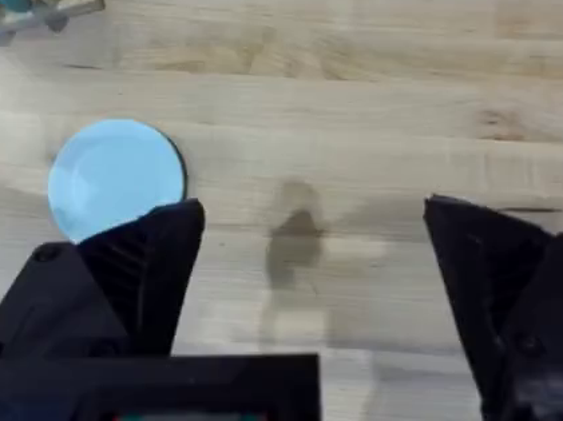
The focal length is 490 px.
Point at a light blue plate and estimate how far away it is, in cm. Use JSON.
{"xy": [119, 171], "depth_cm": 41.7}
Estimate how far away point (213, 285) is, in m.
0.41
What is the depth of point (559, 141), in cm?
41.2
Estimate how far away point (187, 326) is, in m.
0.40
